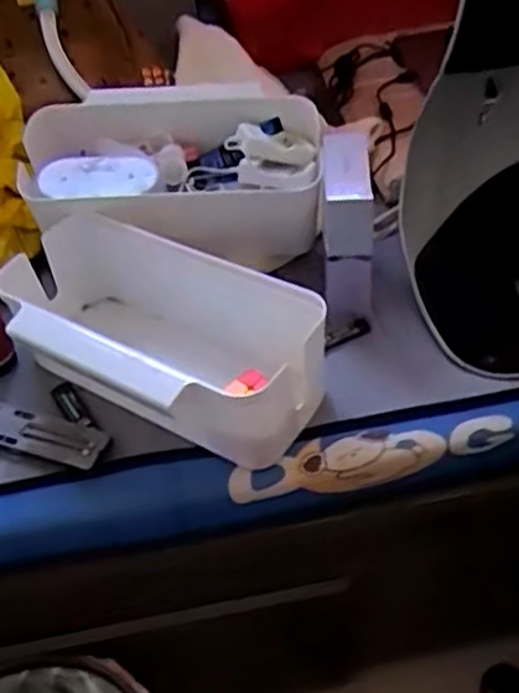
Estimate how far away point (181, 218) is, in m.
0.84
